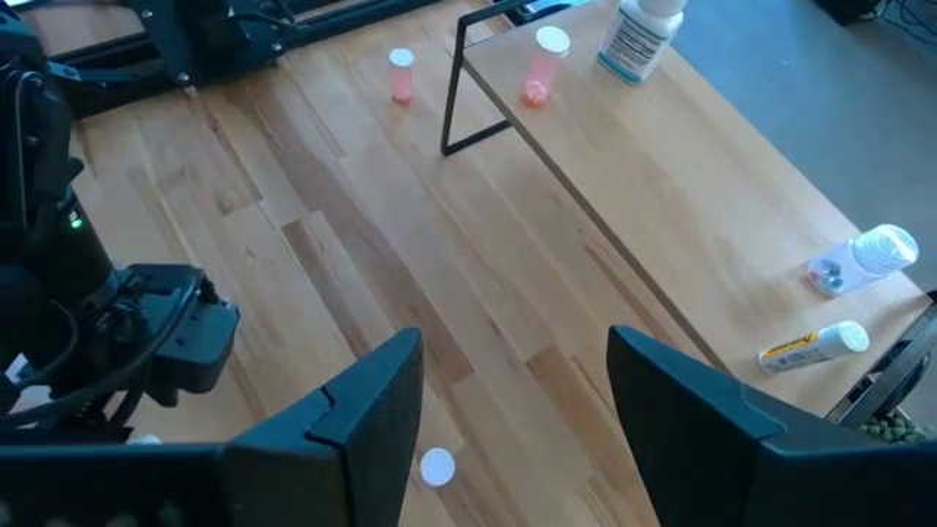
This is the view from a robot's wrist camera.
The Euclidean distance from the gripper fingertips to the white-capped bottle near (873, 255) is 0.348 m.
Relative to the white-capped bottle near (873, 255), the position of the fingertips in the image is lower.
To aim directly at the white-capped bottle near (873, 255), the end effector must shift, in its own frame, down.
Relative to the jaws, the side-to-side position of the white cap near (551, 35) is 0.048 m to the right.
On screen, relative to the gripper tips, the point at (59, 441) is lower.
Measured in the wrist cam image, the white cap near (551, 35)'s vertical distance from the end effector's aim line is 0.096 m up.
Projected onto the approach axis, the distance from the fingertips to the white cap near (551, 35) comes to 0.331 m.
